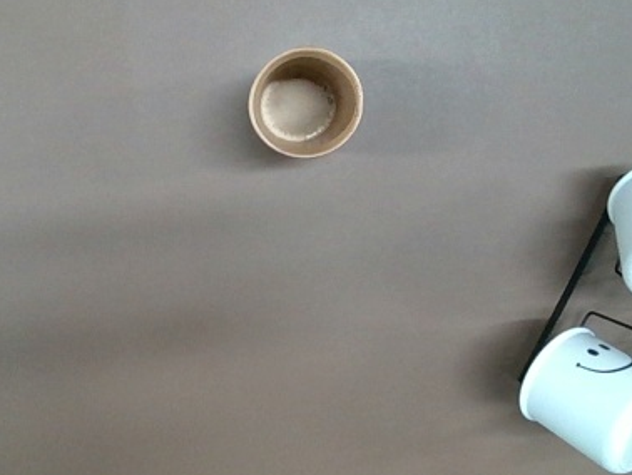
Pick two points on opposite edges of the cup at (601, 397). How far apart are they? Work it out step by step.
Real size ≈ 8.1 cm
Edges: (572, 443), (629, 356)
Size in pixels = √((629 − 572)² + (443 − 356)²) = 104 px
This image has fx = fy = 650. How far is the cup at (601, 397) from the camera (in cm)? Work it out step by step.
Depth = focal length × real size / size in pixels = 650 × 8.1 / 104 = 50.6 cm
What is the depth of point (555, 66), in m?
0.576
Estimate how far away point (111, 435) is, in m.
0.668
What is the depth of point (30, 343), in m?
0.646
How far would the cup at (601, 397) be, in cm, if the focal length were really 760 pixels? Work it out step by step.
Depth = focal length × real size / size in pixels = 760 × 8.1 / 104 = 59.2 cm
